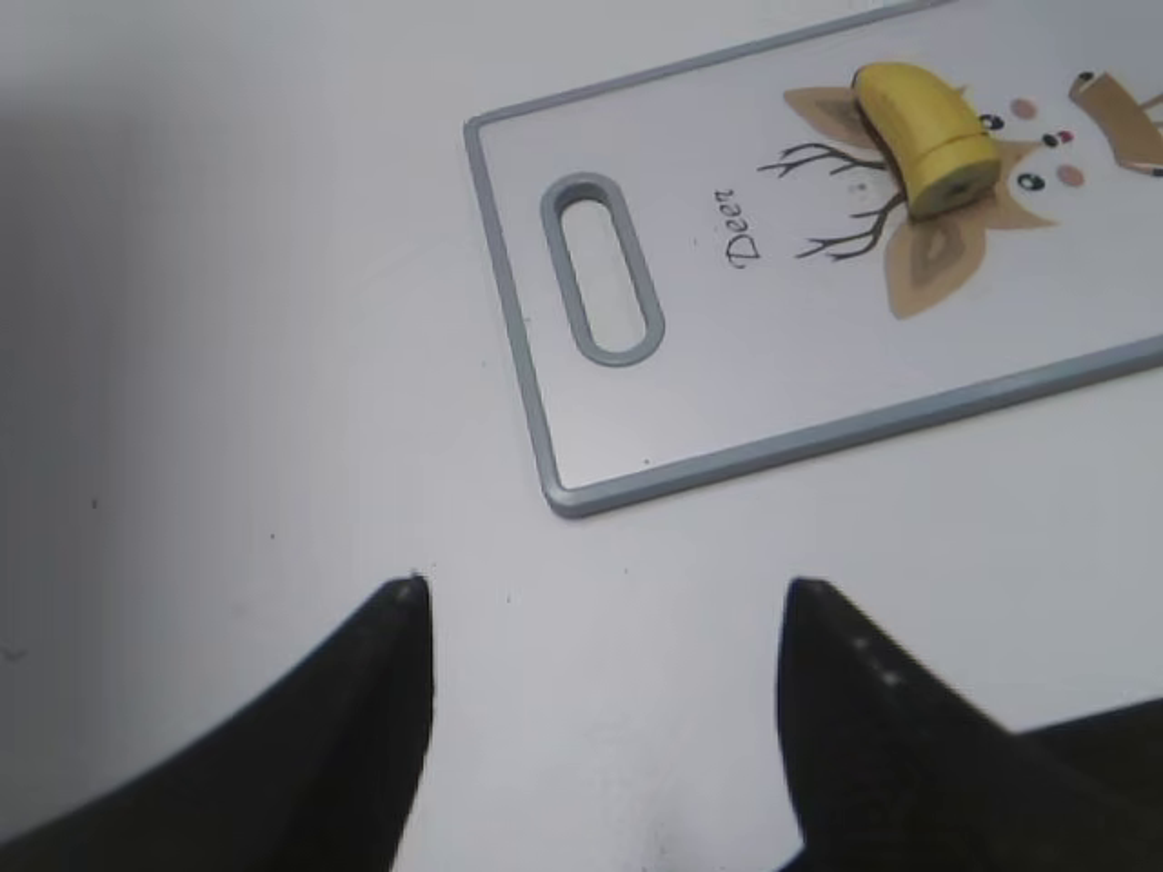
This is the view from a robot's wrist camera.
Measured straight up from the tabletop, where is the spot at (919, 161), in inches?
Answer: 1.1 in
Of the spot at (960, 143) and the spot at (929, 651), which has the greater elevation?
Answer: the spot at (960, 143)
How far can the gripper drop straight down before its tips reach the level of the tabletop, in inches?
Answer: 7.8 in
